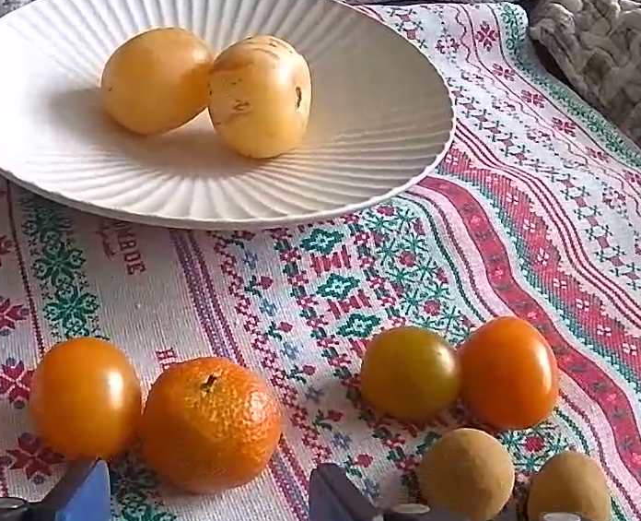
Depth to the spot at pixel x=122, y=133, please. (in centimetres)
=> 28.9 cm
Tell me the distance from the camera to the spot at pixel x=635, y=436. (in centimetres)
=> 22.5 cm
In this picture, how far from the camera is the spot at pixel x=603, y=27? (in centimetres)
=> 42.3 cm
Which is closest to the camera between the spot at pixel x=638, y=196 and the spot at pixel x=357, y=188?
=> the spot at pixel x=357, y=188
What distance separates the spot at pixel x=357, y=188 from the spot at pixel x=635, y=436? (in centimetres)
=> 13.5 cm
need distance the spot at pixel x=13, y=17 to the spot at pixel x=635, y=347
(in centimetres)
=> 31.6 cm
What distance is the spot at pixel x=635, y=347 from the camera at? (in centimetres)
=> 25.3 cm
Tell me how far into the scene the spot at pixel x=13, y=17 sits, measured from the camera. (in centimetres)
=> 29.7 cm
